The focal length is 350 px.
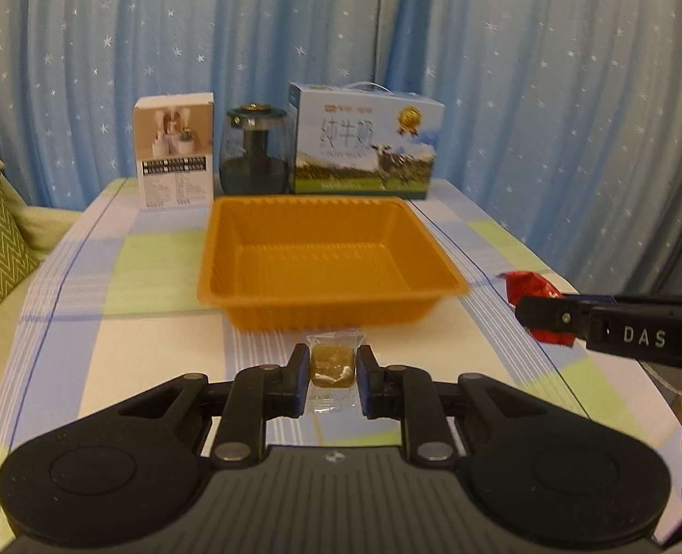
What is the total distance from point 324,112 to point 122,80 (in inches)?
26.00

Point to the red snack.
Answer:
(529,286)

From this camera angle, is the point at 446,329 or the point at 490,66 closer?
the point at 446,329

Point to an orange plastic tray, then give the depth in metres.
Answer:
(251, 235), 0.464 metres

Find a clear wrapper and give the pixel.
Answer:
(332, 369)

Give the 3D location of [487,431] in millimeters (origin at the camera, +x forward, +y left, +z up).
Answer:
(68, -33, -35)

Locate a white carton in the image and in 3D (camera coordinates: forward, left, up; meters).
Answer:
[175,151], at (0.493, 0.270, 0.204)

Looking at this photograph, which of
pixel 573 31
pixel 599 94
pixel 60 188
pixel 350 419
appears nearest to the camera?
pixel 350 419

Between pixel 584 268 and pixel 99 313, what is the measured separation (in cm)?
135.1

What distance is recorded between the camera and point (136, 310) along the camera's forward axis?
13.81 inches

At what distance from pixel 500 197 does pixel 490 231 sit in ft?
1.182

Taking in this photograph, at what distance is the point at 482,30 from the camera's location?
0.629m

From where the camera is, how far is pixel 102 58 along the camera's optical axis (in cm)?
63.6

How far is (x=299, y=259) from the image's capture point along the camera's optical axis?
18.18 inches

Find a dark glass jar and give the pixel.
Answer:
(254, 154)

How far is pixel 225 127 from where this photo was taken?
511 mm

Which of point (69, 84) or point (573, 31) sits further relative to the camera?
point (69, 84)

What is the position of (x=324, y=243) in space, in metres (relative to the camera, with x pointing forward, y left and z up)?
(0.496, 0.024, 0.048)

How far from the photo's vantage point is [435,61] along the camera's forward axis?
65.9 centimetres

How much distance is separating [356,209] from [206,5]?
0.671 meters

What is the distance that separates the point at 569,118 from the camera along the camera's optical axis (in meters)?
0.739

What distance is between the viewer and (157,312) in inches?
13.97
